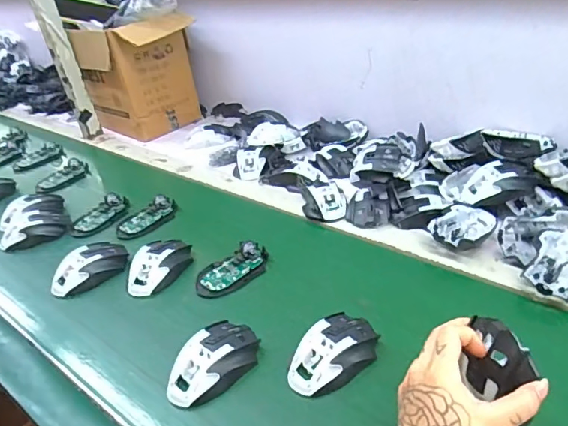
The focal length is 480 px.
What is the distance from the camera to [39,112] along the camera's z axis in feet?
4.98

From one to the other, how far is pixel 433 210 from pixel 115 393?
49.1 centimetres

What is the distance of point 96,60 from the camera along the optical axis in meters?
1.12

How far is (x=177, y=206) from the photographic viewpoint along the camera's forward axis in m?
0.90

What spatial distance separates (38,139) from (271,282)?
0.91m

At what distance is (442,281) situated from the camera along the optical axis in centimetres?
61.9

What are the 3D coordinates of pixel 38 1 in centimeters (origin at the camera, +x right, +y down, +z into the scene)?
(-53.1, -46.0, 108.0)

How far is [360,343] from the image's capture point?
0.53m

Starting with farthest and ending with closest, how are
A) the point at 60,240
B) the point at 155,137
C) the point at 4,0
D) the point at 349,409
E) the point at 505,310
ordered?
the point at 4,0, the point at 155,137, the point at 60,240, the point at 505,310, the point at 349,409

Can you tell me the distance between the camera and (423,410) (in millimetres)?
374

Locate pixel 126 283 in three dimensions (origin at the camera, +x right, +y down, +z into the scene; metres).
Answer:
(-0.234, 0.106, 0.733)

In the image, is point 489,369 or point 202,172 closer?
point 489,369

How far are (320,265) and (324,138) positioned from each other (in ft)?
1.29

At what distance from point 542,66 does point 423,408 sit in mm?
589

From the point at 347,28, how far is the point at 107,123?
677mm

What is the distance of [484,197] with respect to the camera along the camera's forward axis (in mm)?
702

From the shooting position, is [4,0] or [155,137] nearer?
[155,137]

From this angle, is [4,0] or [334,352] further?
[4,0]

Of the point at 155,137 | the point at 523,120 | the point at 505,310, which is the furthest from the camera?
the point at 155,137

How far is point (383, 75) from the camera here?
89.6cm

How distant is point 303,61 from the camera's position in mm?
1062

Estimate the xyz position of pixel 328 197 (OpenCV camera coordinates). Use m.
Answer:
(0.074, -0.026, 0.794)

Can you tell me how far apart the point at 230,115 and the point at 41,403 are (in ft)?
2.77
